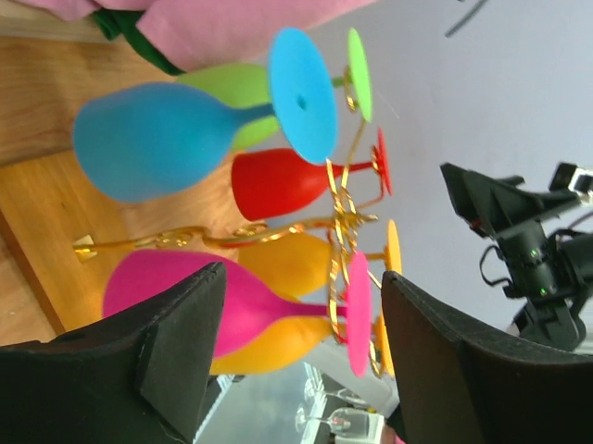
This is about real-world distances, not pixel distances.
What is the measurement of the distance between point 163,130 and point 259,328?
139 millimetres

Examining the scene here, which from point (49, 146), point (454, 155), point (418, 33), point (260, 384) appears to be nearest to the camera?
point (49, 146)

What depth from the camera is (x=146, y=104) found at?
0.733 feet

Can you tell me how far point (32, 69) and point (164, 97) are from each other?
0.881 ft

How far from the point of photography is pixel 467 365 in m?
0.07

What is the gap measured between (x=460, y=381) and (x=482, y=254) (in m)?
0.81

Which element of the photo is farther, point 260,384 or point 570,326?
point 260,384

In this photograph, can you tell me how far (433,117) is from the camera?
28.14 inches

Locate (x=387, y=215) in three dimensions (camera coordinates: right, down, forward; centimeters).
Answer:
(19.5, -2.3, 82.5)

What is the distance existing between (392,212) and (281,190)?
19.16 inches

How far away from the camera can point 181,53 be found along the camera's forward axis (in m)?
0.34

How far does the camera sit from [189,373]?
103 mm

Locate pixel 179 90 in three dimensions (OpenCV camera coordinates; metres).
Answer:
(-0.080, -0.088, 0.235)

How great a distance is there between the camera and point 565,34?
59.8 cm

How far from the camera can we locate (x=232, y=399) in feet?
2.23

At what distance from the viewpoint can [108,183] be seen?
0.765ft

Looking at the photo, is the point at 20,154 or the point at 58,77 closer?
the point at 20,154

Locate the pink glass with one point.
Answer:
[243,303]
